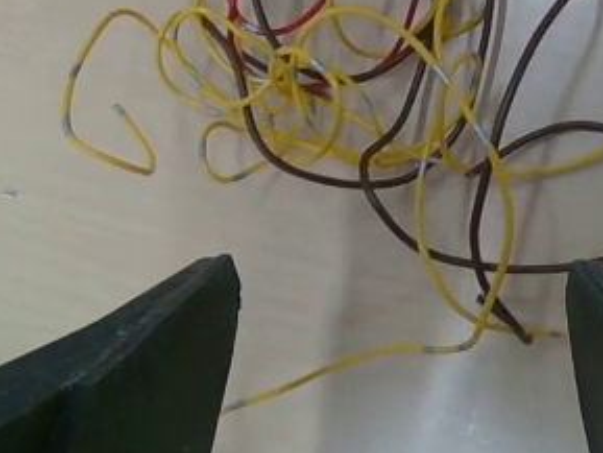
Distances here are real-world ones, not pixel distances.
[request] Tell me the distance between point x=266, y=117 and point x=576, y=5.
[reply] 8.1 cm
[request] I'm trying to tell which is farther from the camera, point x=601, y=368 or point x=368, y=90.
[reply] point x=368, y=90
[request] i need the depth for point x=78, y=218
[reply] 23.0 cm
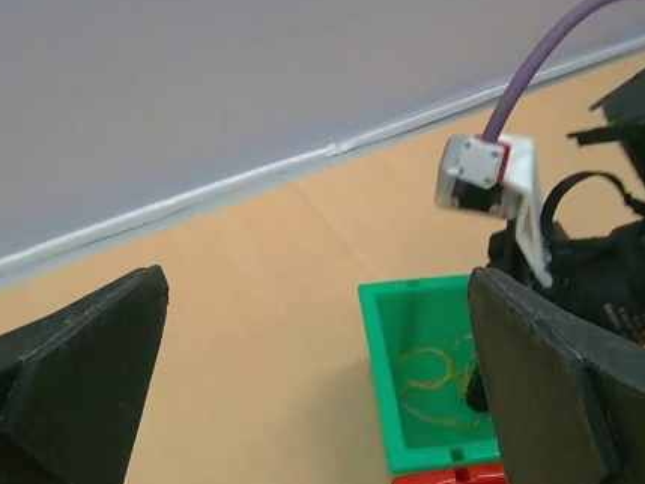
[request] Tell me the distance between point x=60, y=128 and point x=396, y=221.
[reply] 28.6 cm
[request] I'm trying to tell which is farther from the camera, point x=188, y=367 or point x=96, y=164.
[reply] point x=96, y=164
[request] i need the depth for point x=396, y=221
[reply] 52.2 cm
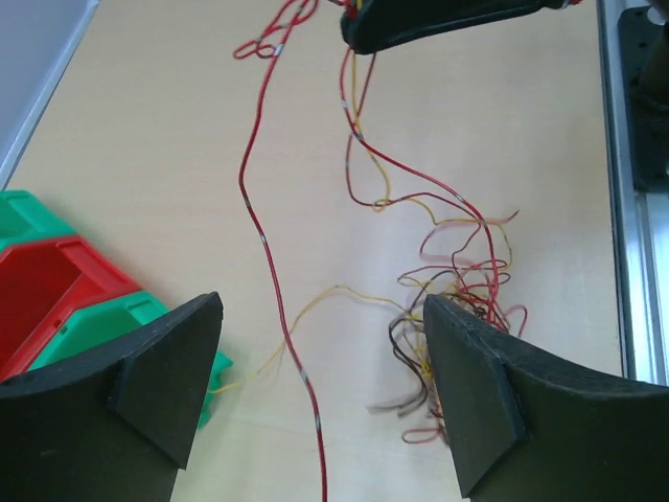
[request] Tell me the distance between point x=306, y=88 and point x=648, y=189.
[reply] 34.9 cm
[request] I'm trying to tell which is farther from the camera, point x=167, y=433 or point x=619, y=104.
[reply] point x=619, y=104
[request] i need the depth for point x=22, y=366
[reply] 41.7 cm
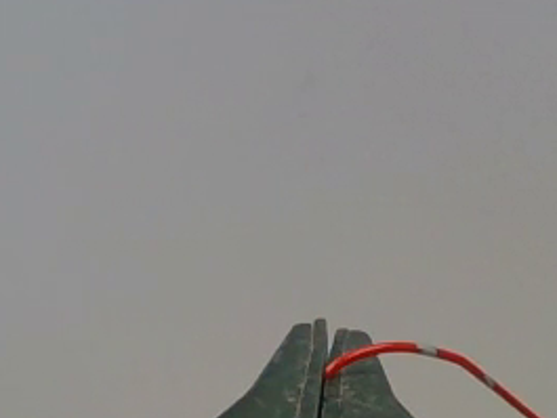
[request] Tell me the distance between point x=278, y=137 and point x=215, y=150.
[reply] 3.6 cm
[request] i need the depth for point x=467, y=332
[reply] 52.8 cm
